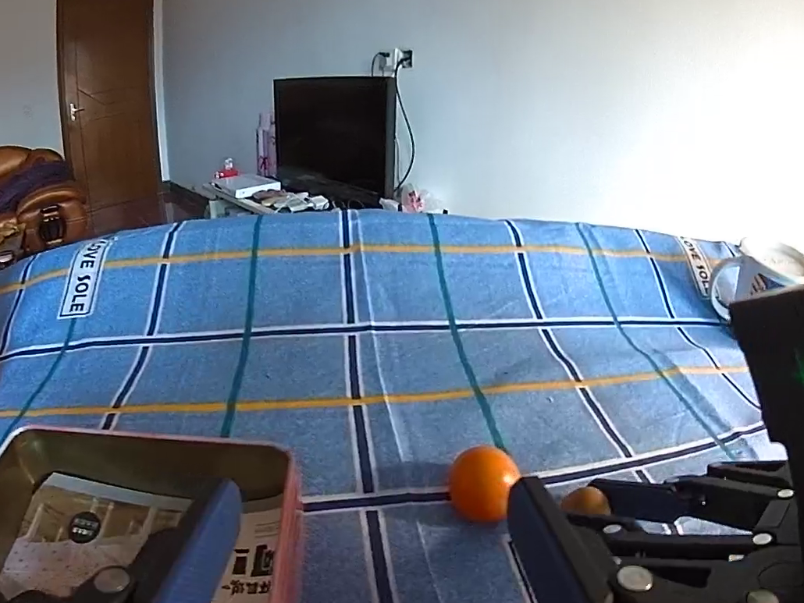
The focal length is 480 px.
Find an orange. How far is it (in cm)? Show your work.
Location: (483, 473)
Edge pixels: (468, 518), (494, 447)
Span in the image = sqrt((494 - 468)^2 + (518 - 447)^2) = 76 px
Actual span: about 3.5 cm
Depth = focal length * actual span / span in the image = 480 * 3.5 / 76 = 22.1 cm
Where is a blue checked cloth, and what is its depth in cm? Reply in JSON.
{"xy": [375, 343], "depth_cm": 34.5}
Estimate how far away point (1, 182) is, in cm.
245.6
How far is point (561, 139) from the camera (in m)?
1.185
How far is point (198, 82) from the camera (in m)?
2.871
